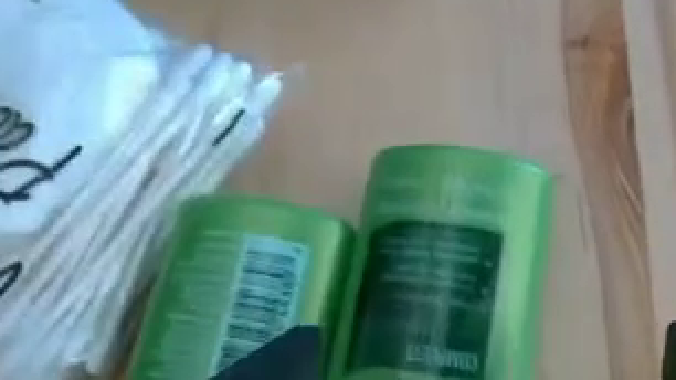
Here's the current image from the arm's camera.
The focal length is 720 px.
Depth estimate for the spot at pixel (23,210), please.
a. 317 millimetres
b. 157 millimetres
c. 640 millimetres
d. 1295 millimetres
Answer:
b.
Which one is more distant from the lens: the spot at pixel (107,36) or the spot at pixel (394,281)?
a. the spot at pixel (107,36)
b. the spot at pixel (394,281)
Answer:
a.
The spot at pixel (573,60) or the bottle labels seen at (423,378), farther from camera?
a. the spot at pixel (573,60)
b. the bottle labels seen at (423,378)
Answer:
a.
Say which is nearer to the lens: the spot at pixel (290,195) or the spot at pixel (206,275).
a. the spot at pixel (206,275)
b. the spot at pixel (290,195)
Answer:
a.
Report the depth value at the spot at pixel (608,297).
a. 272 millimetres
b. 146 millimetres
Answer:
b.
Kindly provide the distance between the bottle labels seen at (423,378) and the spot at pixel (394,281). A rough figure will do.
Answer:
19 millimetres
